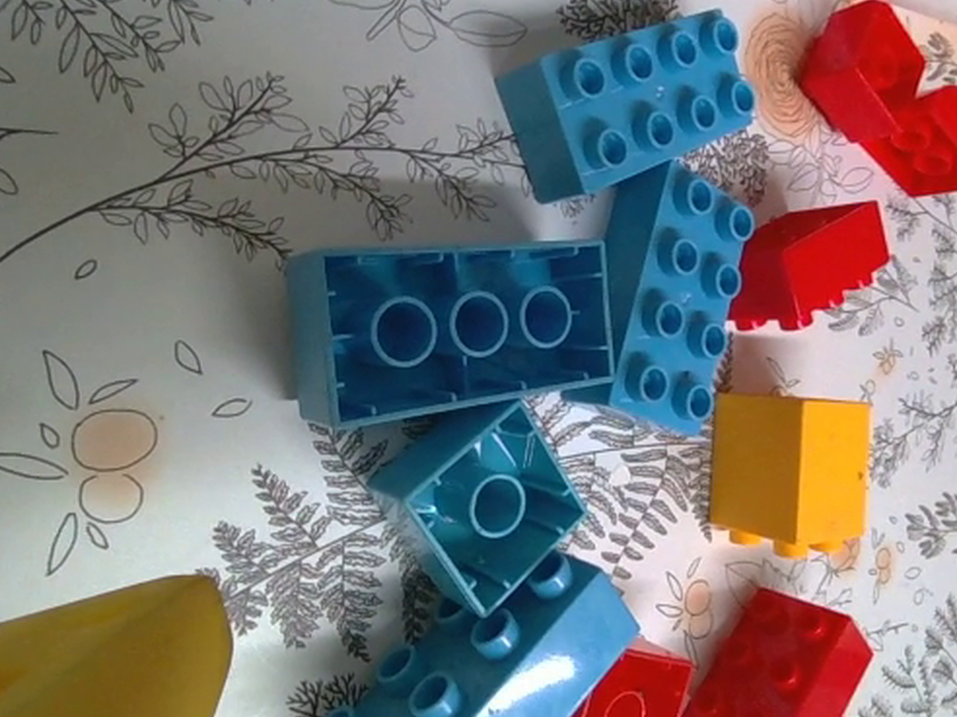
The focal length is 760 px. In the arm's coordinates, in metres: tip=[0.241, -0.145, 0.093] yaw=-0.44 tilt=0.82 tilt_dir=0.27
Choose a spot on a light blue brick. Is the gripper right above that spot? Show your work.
Light blue brick: at (479, 492)
Going straight down, the gripper lands at: (384, 520)
Gap right in the image ≈ 0.021 m
Gap up in the image ≈ 0.003 m
Image right, in the arm's axes = (cos(yaw), sin(yaw)) = (cos(-0.44), sin(-0.44)) = (0.905, -0.426)
Image up, in the arm's axes = (-sin(yaw), cos(yaw)) = (0.426, 0.905)
Move = gap right * image right + gap up * image up = 0.021 * (0.905, -0.426) + 0.003 * (0.426, 0.905) = (0.020, -0.006) m
Goal = tip + move = (0.241, -0.145) + (0.020, -0.006) = (0.261, -0.151) m
Distance to move = sqrt(0.020^2 + (-0.006)^2) = 0.021 m
Lined up (within 0.02 m)? 0.021 >= 0.02, so no
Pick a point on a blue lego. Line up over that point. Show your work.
Blue lego: at (401, 331)
Going straight down, the gripper lands at: (384, 520)
Gap right in the image ≈ 0.002 m
Gap up in the image ≈ 0.036 m
Image right, in the arm's axes = (cos(yaw), sin(yaw)) = (cos(-0.44), sin(-0.44)) = (0.905, -0.426)
Image up, in the arm's axes = (-sin(yaw), cos(yaw)) = (0.426, 0.905)
Move = gap right * image right + gap up * image up = 0.002 * (0.905, -0.426) + 0.036 * (0.426, 0.905) = (0.017, 0.032) m
Goal = tip + move = (0.241, -0.145) + (0.017, 0.032) = (0.258, -0.113) m
Distance to move = sqrt(0.017^2 + 0.032^2) = 0.036 m
Lined up already (within 0.02 m)? 0.036 >= 0.02, so no
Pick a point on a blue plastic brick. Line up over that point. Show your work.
Blue plastic brick: at (602, 111)
Going straight down, the gripper lands at: (384, 520)
Gap right in the image ≈ 0.049 m
Gap up in the image ≈ 0.087 m
Image right, in the arm's axes = (cos(yaw), sin(yaw)) = (cos(-0.44), sin(-0.44)) = (0.905, -0.426)
Image up, in the arm's axes = (-sin(yaw), cos(yaw)) = (0.426, 0.905)
Move = gap right * image right + gap up * image up = 0.049 * (0.905, -0.426) + 0.087 * (0.426, 0.905) = (0.081, 0.058) m
Goal = tip + move = (0.241, -0.145) + (0.081, 0.058) = (0.322, -0.087) m
Distance to move = sqrt(0.081^2 + 0.058^2) = 0.100 m
Lined up already (within 0.02 m)? 0.100 >= 0.02, so no
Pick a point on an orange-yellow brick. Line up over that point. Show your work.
Orange-yellow brick: at (786, 453)
Going straight down, the gripper lands at: (384, 520)
Gap right in the image ≈ 0.107 m
Gap up in the image ≈ 0.005 m
Image right, in the arm's axes = (cos(yaw), sin(yaw)) = (cos(-0.44), sin(-0.44)) = (0.905, -0.426)
Image up, in the arm's axes = (-sin(yaw), cos(yaw)) = (0.426, 0.905)
Move = gap right * image right + gap up * image up = 0.107 * (0.905, -0.426) + 0.005 * (0.426, 0.905) = (0.099, -0.041) m
Goal = tip + move = (0.241, -0.145) + (0.099, -0.041) = (0.340, -0.186) m
Distance to move = sqrt(0.099^2 + (-0.041)^2) = 0.107 m
Lined up already (within 0.02 m)? 0.107 >= 0.02, so no
